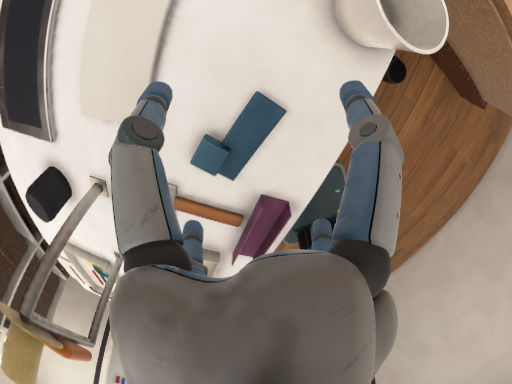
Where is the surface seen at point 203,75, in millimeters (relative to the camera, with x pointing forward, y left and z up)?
(199, 62, 138)

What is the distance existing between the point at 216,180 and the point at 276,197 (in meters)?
0.100

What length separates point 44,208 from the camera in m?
0.225

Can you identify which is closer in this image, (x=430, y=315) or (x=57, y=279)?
(x=57, y=279)

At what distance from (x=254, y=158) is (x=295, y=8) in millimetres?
206

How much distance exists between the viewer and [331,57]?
7.16 inches

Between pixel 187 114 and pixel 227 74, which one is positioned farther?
pixel 187 114

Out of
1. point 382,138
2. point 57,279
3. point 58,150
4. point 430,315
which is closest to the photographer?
point 382,138

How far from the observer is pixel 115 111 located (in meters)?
0.206

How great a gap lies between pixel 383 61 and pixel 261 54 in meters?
0.158

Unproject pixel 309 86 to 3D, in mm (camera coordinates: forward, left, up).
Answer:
(207, -65, 127)

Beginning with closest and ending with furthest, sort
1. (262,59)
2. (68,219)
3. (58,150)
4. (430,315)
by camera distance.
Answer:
1. (262,59)
2. (68,219)
3. (58,150)
4. (430,315)

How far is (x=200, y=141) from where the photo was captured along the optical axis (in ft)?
0.836

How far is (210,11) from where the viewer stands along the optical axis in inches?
5.84

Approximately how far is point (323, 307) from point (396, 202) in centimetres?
4.7

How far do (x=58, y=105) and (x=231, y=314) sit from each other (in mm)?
411

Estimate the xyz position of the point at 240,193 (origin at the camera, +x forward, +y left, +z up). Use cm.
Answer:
(31.3, 2.5, -0.2)

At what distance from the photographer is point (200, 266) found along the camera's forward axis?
0.468 ft

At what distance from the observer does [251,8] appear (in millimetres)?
148

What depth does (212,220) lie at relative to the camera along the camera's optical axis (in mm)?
338

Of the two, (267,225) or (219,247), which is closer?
(267,225)

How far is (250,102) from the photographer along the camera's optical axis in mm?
218

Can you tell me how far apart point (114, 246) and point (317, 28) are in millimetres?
637
